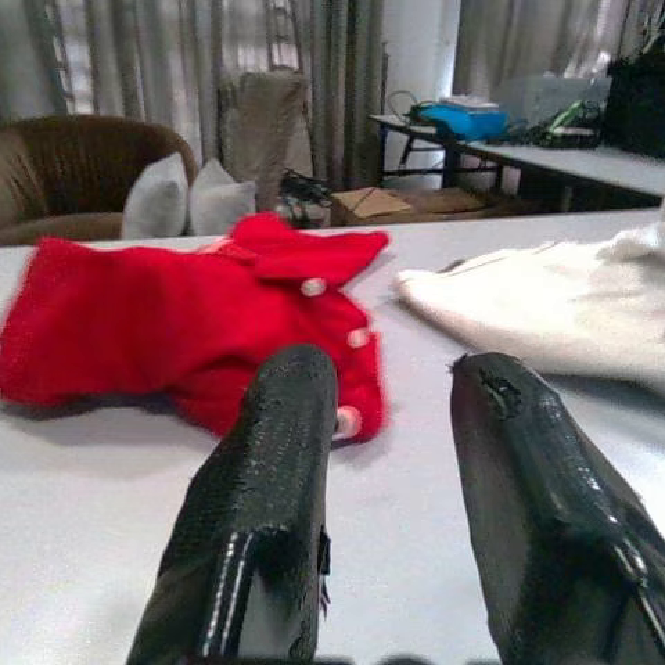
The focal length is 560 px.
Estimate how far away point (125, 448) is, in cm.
31.3
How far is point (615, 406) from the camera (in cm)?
36.4
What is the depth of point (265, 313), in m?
0.330
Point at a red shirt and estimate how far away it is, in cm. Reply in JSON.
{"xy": [179, 326], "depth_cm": 30.8}
